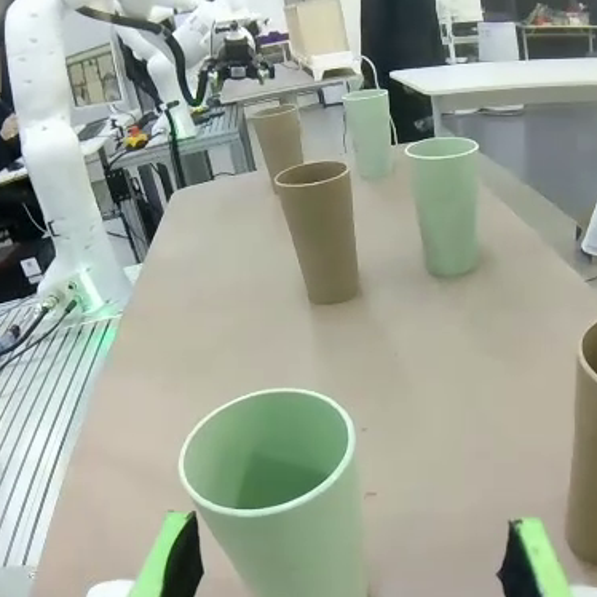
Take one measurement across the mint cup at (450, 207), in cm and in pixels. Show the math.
Actual span: about 7.0 cm
Endpoints: (417, 207), (476, 207)
Span in pixels = 476 - 417 = 59 px
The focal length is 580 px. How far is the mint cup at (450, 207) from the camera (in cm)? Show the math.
Distance = focal length * actual span / span in pixels = 580 * 7.0 / 59 = 68.8 cm
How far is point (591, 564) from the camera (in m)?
0.32
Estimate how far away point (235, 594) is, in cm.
39.7
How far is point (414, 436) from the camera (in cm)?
47.0
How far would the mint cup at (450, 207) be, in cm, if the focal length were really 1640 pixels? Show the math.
Distance = focal length * actual span / span in pixels = 1640 * 7.0 / 59 = 194.6 cm
